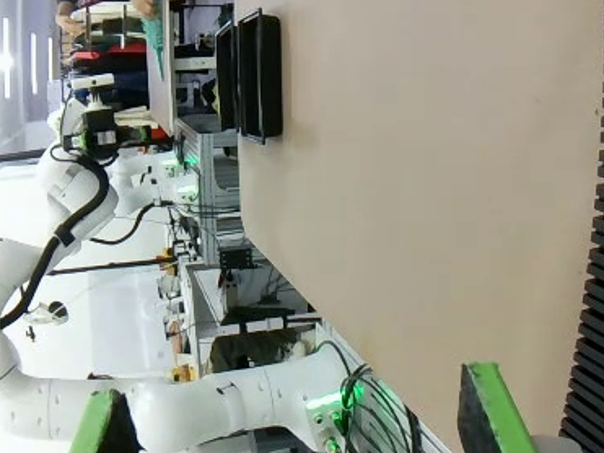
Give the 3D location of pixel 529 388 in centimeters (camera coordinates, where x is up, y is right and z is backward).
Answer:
(-10.2, 14.3, -34.4)

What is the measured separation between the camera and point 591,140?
0.278 metres

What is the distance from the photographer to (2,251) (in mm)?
854

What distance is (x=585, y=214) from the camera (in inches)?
11.36

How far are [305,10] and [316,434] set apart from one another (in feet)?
2.365

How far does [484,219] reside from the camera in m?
0.381

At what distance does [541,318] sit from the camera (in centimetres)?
33.0

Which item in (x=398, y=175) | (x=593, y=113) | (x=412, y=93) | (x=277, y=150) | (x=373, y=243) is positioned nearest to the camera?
(x=593, y=113)

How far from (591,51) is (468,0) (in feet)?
0.402

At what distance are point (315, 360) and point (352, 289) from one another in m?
0.483

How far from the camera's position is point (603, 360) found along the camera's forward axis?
0.255 meters

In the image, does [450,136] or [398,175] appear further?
[398,175]

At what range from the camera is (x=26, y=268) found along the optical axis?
0.878 meters

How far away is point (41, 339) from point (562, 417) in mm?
2861

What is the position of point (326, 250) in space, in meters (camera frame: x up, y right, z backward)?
(-0.028, 0.028, -0.689)

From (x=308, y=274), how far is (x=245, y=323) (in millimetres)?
2149

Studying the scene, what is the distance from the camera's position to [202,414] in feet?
3.059

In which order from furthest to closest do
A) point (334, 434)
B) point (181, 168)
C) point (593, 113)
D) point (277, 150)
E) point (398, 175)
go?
1. point (181, 168)
2. point (334, 434)
3. point (277, 150)
4. point (398, 175)
5. point (593, 113)

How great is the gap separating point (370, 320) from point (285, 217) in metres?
0.289

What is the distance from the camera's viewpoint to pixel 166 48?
2.464m

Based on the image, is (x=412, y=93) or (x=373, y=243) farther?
(x=373, y=243)

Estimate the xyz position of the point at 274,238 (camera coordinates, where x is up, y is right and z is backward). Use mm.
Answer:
(-18, -42, -894)

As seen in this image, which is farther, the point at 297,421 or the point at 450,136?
the point at 297,421
